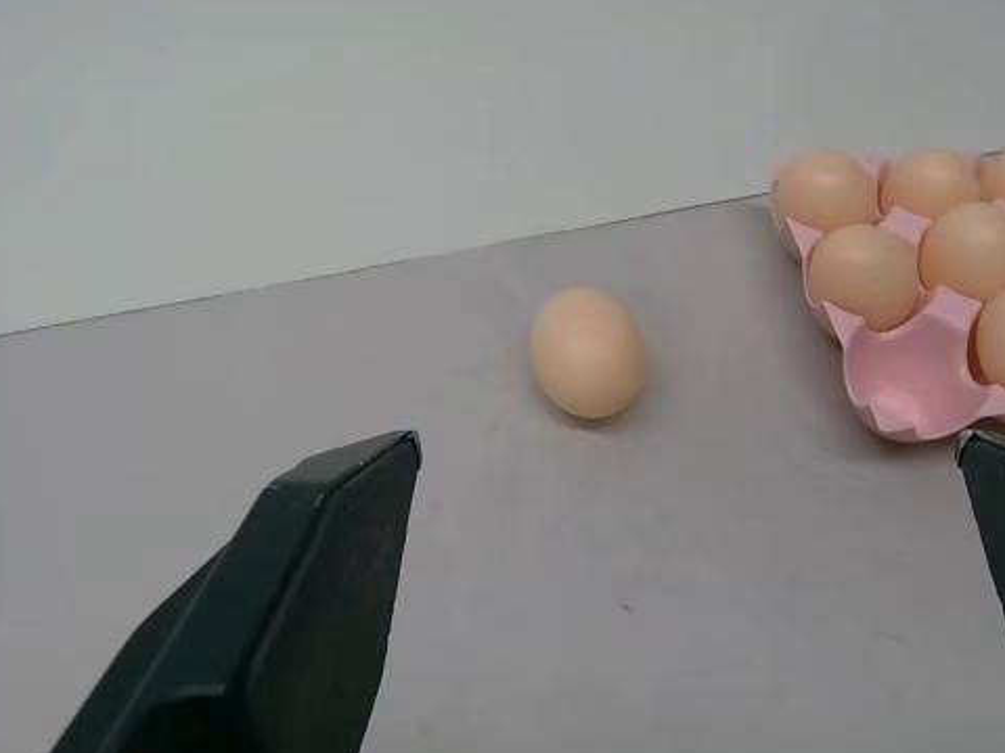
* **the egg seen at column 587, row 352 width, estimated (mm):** 44
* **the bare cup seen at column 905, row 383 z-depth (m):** 0.30
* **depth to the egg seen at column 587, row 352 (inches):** 11
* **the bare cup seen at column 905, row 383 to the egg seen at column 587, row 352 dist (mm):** 119
